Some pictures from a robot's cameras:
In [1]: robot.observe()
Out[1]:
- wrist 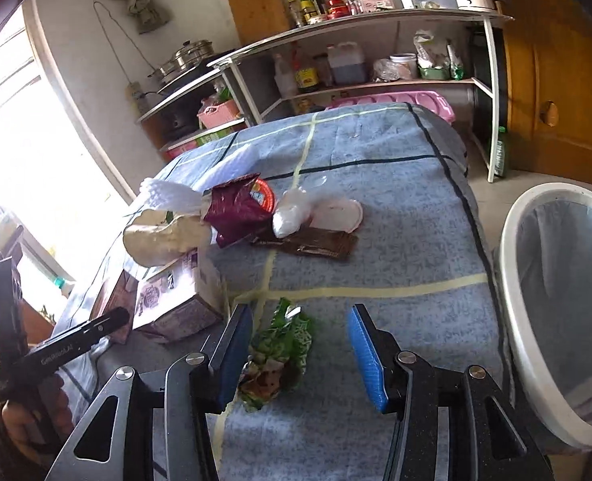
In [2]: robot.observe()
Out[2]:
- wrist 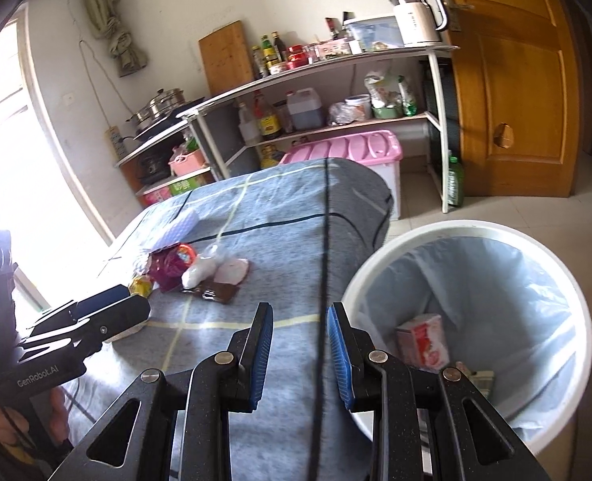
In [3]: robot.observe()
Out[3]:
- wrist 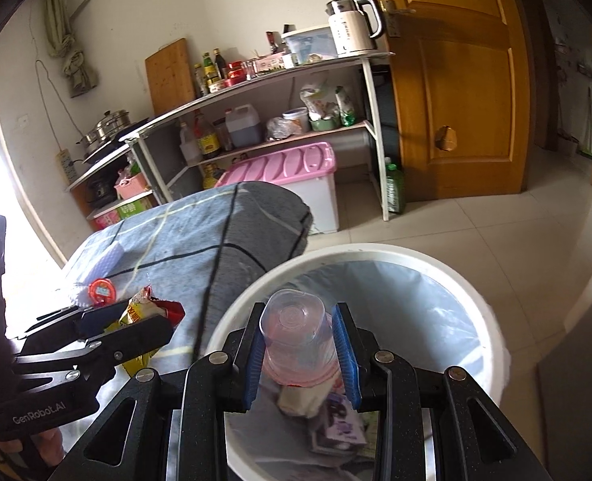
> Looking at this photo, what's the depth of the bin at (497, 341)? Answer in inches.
5.0 in
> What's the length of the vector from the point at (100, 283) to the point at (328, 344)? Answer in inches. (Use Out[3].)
13.4 in
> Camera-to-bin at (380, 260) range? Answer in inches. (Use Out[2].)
8.9 in
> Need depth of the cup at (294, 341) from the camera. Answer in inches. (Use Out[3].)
4.0 in
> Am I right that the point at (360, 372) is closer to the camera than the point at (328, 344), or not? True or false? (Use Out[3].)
true
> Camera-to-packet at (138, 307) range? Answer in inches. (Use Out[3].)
4.9 in
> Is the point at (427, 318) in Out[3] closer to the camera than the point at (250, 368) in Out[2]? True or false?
false
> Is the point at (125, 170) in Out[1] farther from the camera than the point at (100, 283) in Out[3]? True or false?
true
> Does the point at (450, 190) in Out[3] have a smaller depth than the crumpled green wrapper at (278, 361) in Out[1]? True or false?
false
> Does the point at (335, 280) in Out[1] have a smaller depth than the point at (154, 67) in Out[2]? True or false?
true
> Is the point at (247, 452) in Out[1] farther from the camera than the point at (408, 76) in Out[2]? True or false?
false
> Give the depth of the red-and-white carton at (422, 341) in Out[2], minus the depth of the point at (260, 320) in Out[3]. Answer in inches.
5.6 in
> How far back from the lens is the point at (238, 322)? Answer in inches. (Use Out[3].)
8.7 in
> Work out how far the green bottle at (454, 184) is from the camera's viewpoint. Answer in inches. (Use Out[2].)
35.5 in
